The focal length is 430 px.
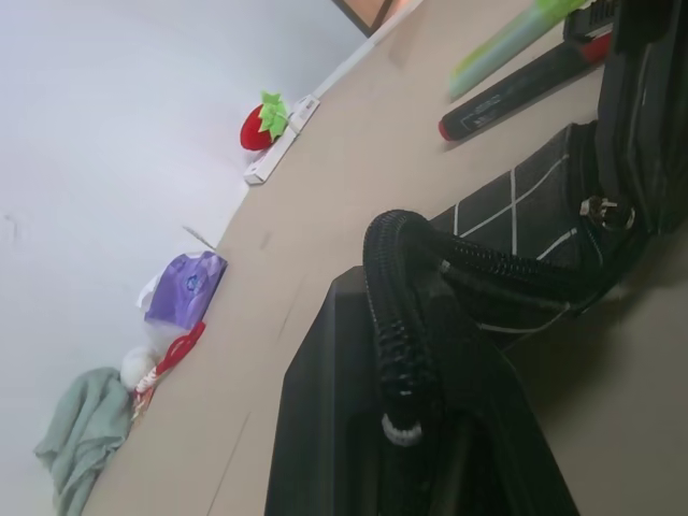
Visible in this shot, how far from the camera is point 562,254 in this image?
11.8 cm

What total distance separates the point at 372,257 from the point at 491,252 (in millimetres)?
38

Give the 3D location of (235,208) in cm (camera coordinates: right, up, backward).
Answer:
(-19.7, 9.7, -78.3)

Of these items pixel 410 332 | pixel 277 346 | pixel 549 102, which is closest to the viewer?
pixel 410 332

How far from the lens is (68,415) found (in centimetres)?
51.0

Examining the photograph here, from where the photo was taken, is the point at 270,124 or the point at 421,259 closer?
the point at 421,259

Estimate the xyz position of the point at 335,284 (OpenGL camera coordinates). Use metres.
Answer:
(-0.001, -0.004, -0.078)

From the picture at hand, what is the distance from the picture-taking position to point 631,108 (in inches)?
4.12

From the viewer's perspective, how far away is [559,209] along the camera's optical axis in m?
0.127

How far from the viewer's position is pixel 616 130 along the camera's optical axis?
10.6 centimetres

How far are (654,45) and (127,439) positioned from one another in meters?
0.579

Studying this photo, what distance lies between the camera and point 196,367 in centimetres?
44.9

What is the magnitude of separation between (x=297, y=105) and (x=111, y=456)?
0.622 meters

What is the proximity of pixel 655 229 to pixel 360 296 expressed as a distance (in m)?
0.088

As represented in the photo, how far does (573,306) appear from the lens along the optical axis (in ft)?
0.359

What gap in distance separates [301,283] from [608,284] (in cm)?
26.0

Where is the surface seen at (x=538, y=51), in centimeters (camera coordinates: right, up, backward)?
(12.4, 13.3, -26.3)

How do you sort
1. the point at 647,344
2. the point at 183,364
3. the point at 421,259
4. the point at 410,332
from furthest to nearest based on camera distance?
the point at 183,364
the point at 647,344
the point at 421,259
the point at 410,332

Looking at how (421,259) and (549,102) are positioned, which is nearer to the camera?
(421,259)

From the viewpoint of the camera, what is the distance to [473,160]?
0.817ft

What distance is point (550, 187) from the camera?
135 millimetres

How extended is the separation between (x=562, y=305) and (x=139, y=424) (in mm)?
518

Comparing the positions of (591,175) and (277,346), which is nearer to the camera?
(591,175)
